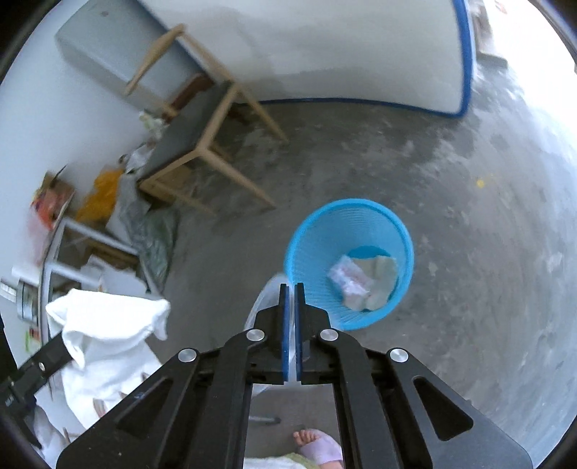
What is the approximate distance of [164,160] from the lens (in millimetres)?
599

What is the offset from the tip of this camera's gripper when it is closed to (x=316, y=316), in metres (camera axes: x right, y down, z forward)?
(0.008, -0.002, -0.038)

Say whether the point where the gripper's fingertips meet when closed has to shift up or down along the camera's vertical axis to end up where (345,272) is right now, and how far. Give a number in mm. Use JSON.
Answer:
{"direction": "down", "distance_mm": 55}

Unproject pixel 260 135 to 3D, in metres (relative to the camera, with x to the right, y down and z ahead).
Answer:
(-0.181, -0.546, 1.094)

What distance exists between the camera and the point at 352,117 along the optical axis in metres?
0.83

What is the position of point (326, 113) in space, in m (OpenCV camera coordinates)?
(0.149, -0.579, 0.919)

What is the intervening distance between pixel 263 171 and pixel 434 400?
1.00 metres

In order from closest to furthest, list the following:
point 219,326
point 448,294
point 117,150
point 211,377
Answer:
point 211,377
point 448,294
point 219,326
point 117,150

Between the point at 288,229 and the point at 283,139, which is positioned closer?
the point at 288,229

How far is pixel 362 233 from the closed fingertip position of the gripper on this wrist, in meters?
0.43

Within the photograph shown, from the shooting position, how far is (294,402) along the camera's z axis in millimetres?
540

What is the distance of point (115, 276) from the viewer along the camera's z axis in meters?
0.50

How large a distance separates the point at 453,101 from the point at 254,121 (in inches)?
41.93

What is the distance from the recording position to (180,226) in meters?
1.16

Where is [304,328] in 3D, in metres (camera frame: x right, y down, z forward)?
(0.004, 0.036, 0.082)

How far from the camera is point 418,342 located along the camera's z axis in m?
0.45

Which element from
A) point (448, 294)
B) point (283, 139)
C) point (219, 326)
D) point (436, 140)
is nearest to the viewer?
point (448, 294)

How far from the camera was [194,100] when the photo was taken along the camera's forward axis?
2.372 ft

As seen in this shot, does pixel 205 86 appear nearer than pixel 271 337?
No

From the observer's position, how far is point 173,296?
0.98m

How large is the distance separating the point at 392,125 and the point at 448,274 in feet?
1.92

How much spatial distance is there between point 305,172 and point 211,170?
0.67 meters

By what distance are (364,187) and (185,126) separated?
0.64m

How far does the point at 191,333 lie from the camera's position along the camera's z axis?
32.79 inches

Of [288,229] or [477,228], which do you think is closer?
[477,228]

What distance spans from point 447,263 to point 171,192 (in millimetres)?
992

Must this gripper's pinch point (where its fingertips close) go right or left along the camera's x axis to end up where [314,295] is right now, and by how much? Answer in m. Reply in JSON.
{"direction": "right", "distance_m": 0.042}
